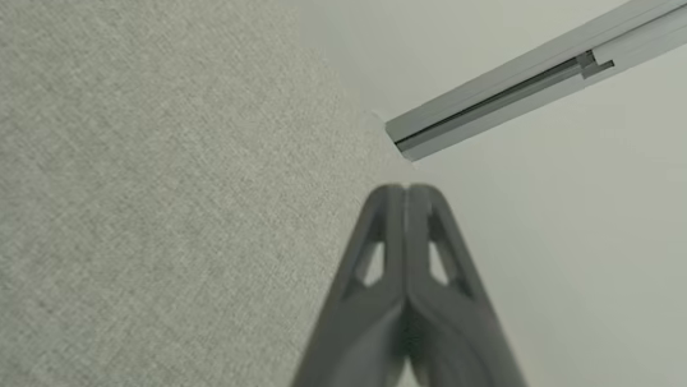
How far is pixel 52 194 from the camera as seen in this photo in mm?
193

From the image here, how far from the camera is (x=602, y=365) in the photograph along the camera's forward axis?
857 millimetres

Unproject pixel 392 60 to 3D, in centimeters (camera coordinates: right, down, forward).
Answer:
(5.7, -15.1, 70.1)

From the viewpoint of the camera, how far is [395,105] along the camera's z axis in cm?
73.2

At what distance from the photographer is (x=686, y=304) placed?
77.2cm

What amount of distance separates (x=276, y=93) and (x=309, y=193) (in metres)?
0.054

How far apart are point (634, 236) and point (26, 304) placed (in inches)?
28.42

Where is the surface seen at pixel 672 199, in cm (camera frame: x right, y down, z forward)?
(39.3, 0.8, 70.6)

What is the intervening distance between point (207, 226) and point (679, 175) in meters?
0.632

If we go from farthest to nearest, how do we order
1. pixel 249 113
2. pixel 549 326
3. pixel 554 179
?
1. pixel 549 326
2. pixel 554 179
3. pixel 249 113

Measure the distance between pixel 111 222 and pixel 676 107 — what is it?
633mm

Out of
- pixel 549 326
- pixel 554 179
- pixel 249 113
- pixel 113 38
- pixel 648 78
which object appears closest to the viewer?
pixel 113 38

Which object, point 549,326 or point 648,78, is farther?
point 549,326

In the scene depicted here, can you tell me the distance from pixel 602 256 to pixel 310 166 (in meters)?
0.583

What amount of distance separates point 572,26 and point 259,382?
54.0cm

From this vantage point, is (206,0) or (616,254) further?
(616,254)

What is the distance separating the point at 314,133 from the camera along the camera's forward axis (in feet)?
1.072

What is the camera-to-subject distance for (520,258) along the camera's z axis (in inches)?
31.80

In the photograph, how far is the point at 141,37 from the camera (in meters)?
0.250

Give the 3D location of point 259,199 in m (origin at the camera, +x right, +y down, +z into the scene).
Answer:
(-0.034, 0.002, 0.268)

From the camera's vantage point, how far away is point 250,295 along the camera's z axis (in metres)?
0.240

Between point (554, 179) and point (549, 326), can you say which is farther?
point (549, 326)

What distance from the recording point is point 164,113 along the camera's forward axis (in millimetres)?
243
